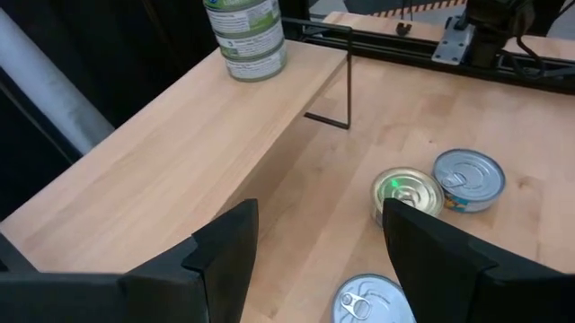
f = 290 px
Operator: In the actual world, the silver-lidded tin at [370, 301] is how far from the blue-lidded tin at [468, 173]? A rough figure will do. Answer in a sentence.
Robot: The 3D distance between the silver-lidded tin at [370, 301] and the blue-lidded tin at [468, 173] comes to 22 centimeters.
